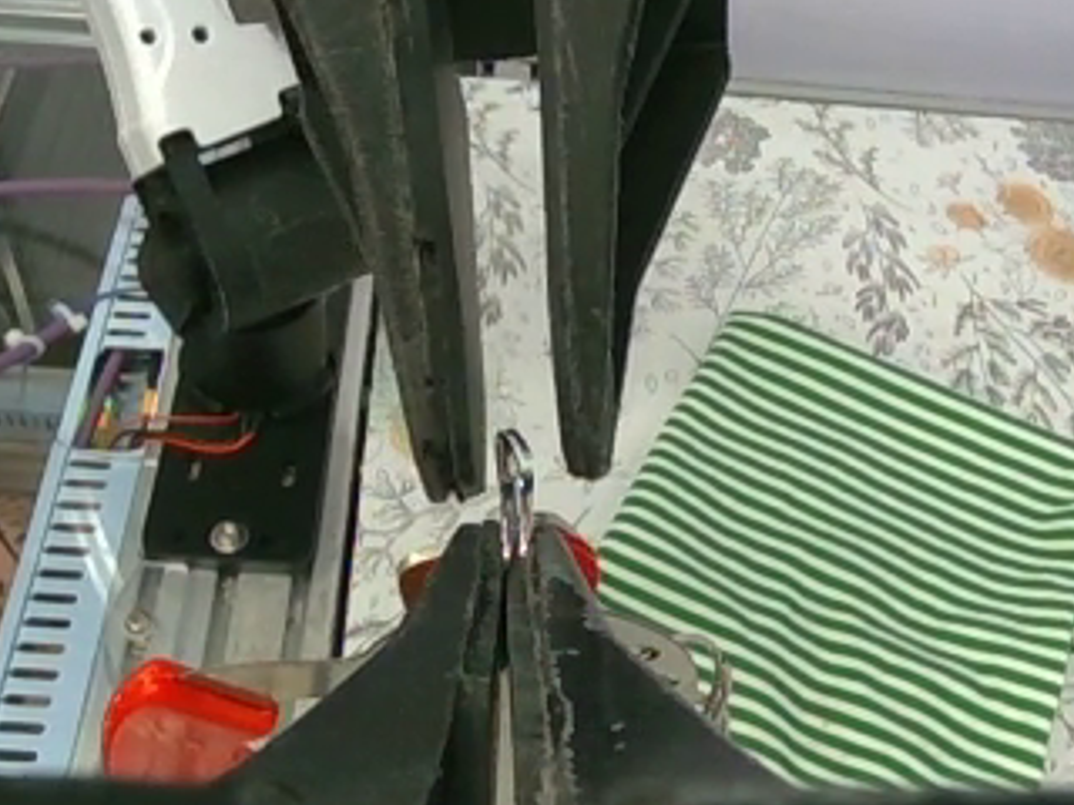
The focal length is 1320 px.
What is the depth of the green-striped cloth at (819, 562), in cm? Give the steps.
Real size ≈ 18.9 cm
Opposite edges: (632, 483), (1065, 666)
Size in the image = √((1065 − 632)² + (666 − 483)²) = 470 px
Depth = focal length × real size ÷ size in the image = 1320 × 18.9 ÷ 470 = 53.1 cm
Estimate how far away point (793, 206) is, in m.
0.701
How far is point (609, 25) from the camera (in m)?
0.143
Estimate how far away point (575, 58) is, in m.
0.144
